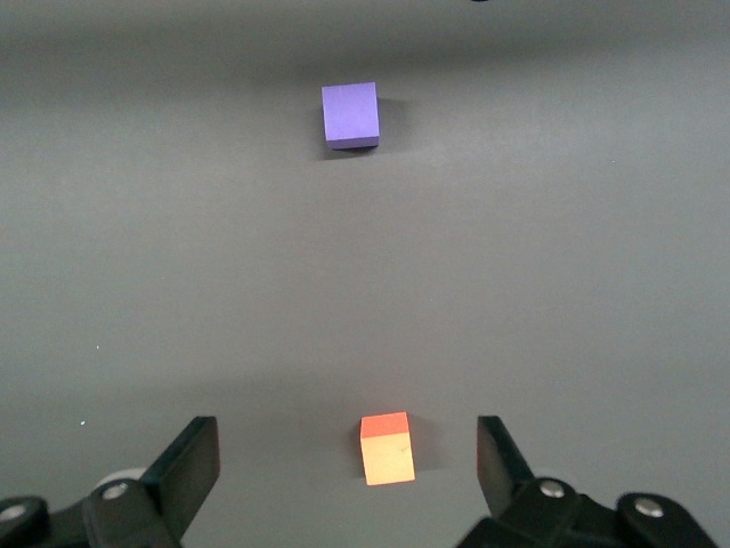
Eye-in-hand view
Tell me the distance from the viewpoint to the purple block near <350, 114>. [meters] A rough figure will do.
Its depth is about 0.50 meters.
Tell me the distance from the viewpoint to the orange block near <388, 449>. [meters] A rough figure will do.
Its depth is about 0.54 meters.
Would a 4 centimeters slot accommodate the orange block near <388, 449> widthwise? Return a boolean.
false
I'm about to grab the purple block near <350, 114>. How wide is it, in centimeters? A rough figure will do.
roughly 6 centimeters
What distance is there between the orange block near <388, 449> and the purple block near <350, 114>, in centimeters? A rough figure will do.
~40 centimeters
